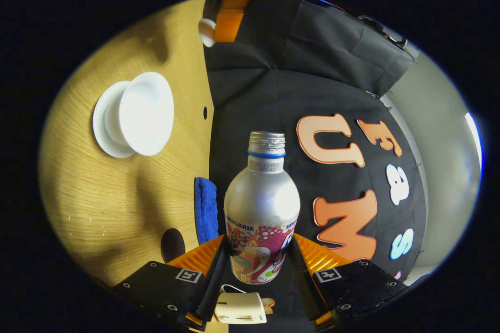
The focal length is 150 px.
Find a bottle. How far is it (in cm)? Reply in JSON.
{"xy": [261, 204], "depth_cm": 9.0}
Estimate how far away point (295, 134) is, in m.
0.58
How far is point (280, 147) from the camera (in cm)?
9.5
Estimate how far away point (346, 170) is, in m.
0.53
